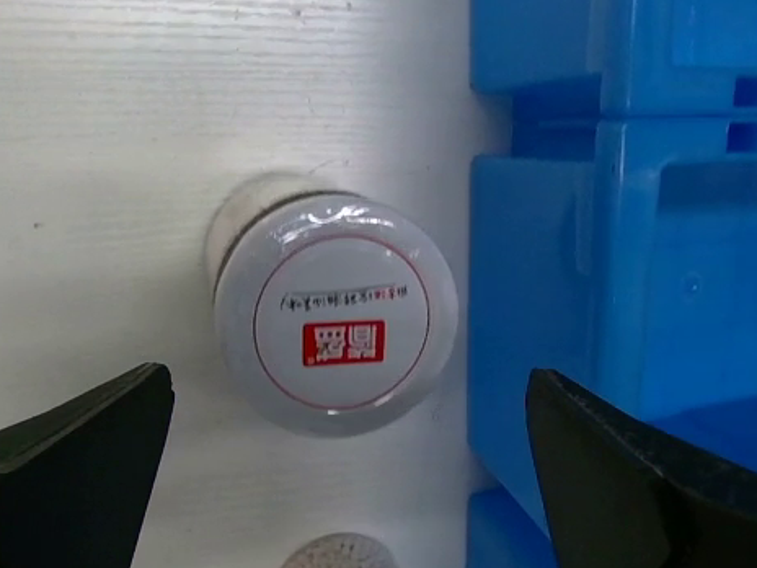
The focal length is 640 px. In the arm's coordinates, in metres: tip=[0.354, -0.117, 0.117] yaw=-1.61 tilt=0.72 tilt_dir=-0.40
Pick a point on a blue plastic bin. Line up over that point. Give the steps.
Blue plastic bin: pixel (610, 13)
Spot straight below the gripper: (335, 370)
Error right in the image ≈ 0.064 m
Error up in the image ≈ 0.084 m
Image right, in the arm's axes = (cos(yaw), sin(yaw)) = (cos(-1.61), sin(-1.61)) = (-0.039, -0.999)
Image up, in the arm's axes = (-sin(yaw), cos(yaw)) = (0.999, -0.039)
Move = error right * image right + error up * image up = 0.064 * (-0.039, -0.999) + 0.084 * (0.999, -0.039) = (0.081, -0.067) m
New position = tip + move = (0.354, -0.117) + (0.081, -0.067) = (0.435, -0.184) m
Distance to move = sqrt(0.081^2 + (-0.067)^2) = 0.105 m
Lined up before moving (within 0.02 m)? 0.105 >= 0.02, so no
